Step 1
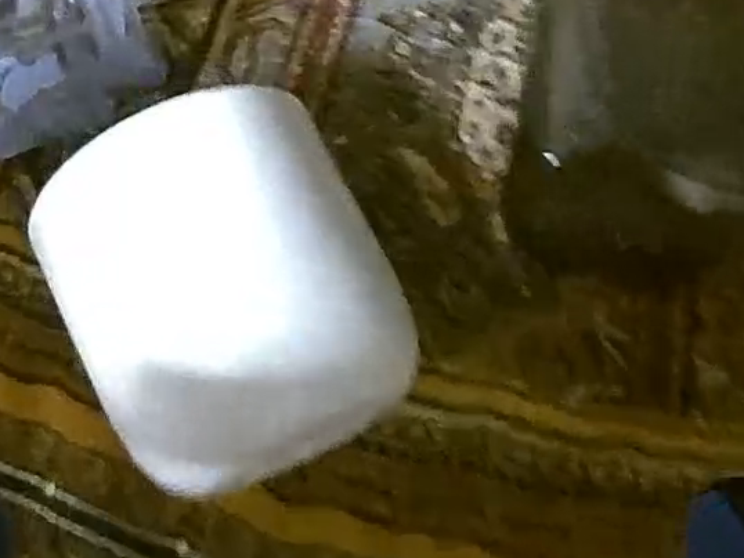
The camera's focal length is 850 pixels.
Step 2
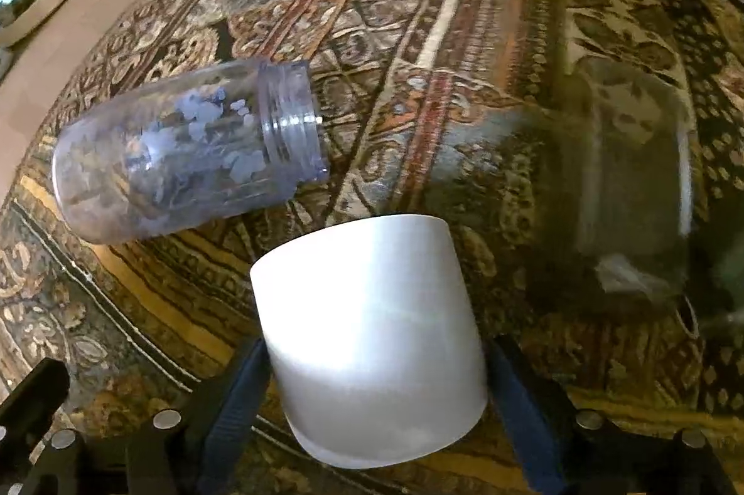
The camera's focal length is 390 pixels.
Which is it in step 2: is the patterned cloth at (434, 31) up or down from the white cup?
up
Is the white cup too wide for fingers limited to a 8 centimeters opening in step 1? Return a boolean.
False
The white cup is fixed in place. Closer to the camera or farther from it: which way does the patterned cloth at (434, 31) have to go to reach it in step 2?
closer
